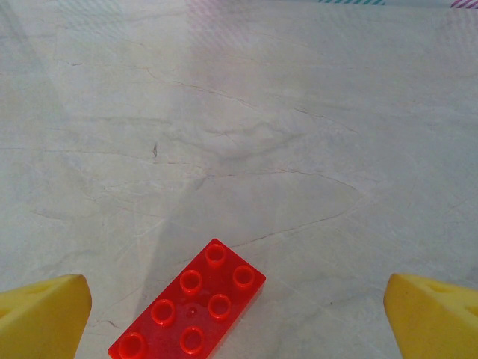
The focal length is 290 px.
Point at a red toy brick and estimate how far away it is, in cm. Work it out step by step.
Pixel: (190, 307)
Edges: (162, 292), (218, 345)
Apparent span = sqrt((218 - 162)^2 + (345 - 292)^2) = 77 px
Actual span ≈ 3.1 cm
Distance from the camera = focal length * actual span / apparent span = 290 * 3.1 / 77 = 11.7 cm
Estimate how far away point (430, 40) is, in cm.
31.5
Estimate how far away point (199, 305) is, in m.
0.120
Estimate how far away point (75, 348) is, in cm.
8.8
